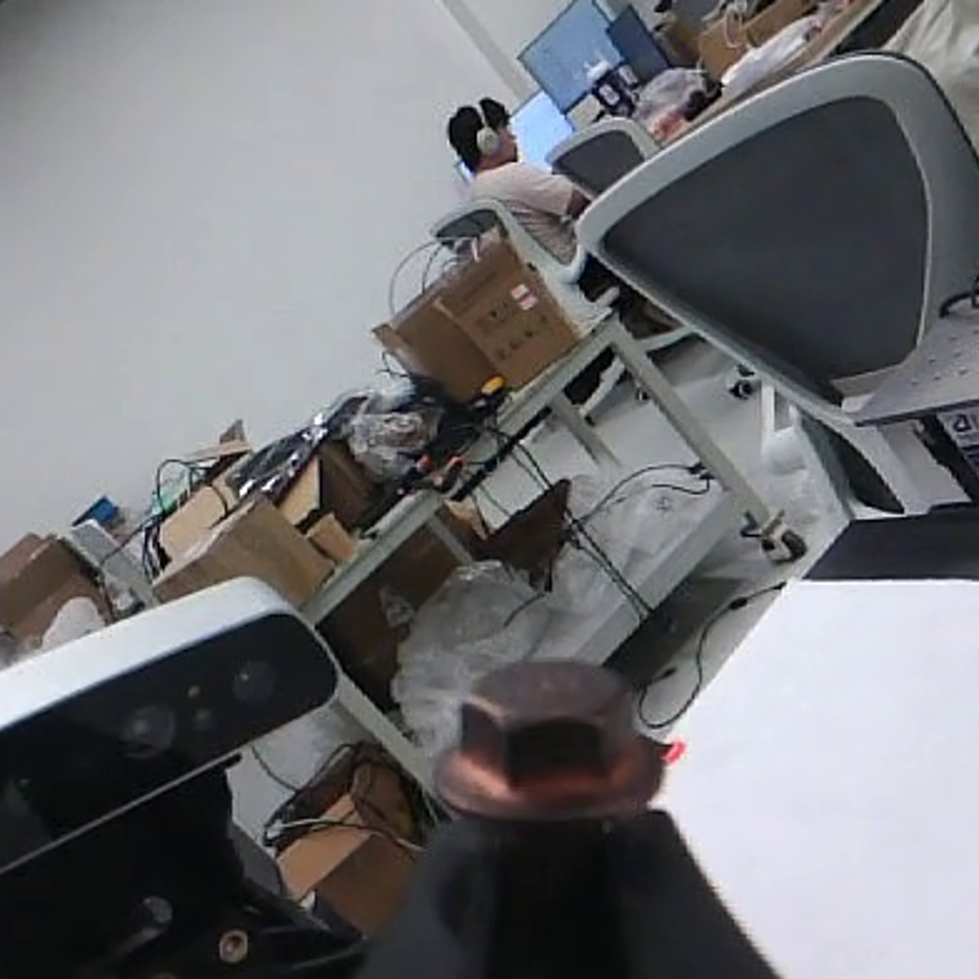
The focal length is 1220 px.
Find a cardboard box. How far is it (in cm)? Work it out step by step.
Pixel: (350, 867)
Endpoints: (323, 900), (385, 835)
Size in pixels = √((385 − 323)² + (900 − 835)²) = 90 px
Actual size ≈ 14.9 cm
Distance from the camera = focal length × actual size ÷ size in pixels = 1220 × 14.9 ÷ 90 = 202.0 cm
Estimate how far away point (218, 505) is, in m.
2.421
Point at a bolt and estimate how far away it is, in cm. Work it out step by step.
Pixel: (550, 742)
Endpoints: (460, 741), (648, 741)
Size in pixels = 648 − 460 = 188 px
Actual size ≈ 1.6 cm
Distance from the camera = focal length × actual size ÷ size in pixels = 1220 × 1.6 ÷ 188 = 10.4 cm
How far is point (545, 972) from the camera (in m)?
0.104
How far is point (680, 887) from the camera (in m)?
0.101
